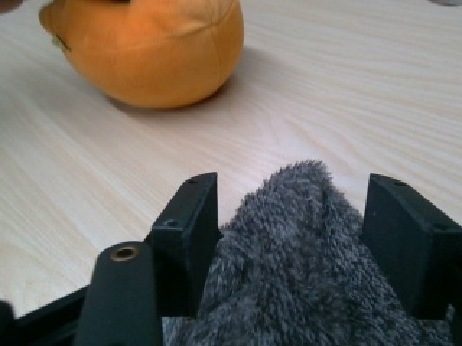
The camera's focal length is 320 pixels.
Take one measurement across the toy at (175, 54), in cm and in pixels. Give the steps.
Physical size ≈ 12.4 cm
Edges: (64, 54), (238, 54)
Apparent size = 238 - 64 = 174 px
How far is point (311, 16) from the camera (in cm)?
34.4
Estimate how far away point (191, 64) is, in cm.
21.5
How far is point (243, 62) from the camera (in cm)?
29.8
